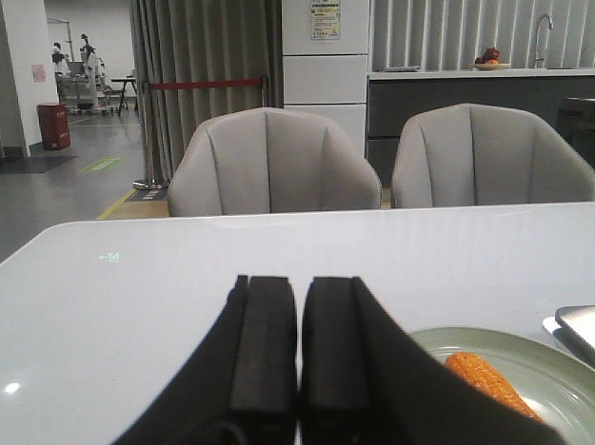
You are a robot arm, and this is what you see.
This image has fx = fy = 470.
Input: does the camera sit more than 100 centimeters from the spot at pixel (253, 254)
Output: no
